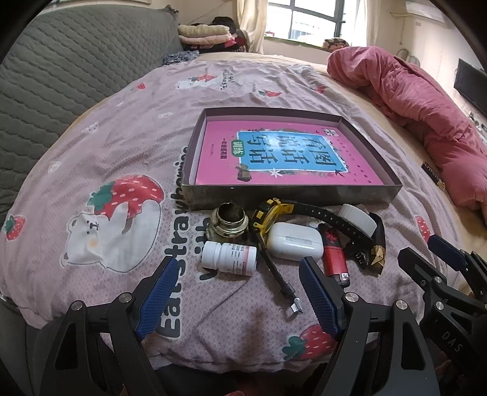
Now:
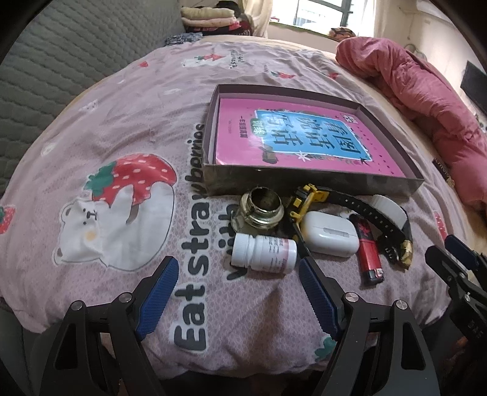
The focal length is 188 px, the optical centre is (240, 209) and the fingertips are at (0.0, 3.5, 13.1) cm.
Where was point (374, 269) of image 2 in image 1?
[339, 274]
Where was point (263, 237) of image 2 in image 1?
[228, 244]
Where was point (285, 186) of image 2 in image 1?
[254, 201]
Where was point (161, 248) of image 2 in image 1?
[148, 253]
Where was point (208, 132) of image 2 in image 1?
[190, 156]
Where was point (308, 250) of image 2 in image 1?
[269, 256]
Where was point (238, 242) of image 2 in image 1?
[206, 248]
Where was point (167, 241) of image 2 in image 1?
[153, 247]
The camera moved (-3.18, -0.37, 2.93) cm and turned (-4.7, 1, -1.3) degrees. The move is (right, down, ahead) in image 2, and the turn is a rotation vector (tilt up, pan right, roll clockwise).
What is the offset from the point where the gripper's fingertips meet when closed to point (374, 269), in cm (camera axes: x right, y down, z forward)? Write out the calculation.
Same point in image 1: (339, 274)
Lens distortion: too large to triangulate
Depth by eye: about 13.6 cm
Right of the camera: about 12.4 cm
Down from the camera: about 5.6 cm
Offset = (right, down, depth) - fingertips = (12.4, 5.6, 13.6) - (0.0, 3.5, 13.1) = (12.4, 2.1, 0.5) cm
Would closing now pinch that exact spot? no
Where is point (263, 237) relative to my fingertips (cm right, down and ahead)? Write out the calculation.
Same point in image 1: (228, 244)
Lens distortion: small
Corrected for the turn = (228, 244) rotated by (4.7, -1, 1.3) degrees = (224, 228)
Parallax in x = 224 - 263 = -39 px
Pixels from centre = 224 - 240 = -16 px
Depth = (focal length * move right - pixels from centre * move ahead) / parallax = (188 * (-3.18) - (-16) * 2.93) / (-39) = (-597.84 - (-46.88)) / (-39) = -550.96 / (-39) = 14.1 cm
Right of the camera = (x - centre x) * depth / focal length = (263 - 240) * 14.1 / 188 = 1.7 cm
Down from the camera = (y - centre y) * depth / focal length = (237 - 209) * 14.1 / 188 = 2.1 cm
Offset = (right, down, depth) - fingertips = (1.7, 2.1, 14.1) - (0.0, 3.5, 13.1) = (1.7, -1.4, 1.0) cm
Would closing now pinch that exact spot? maybe
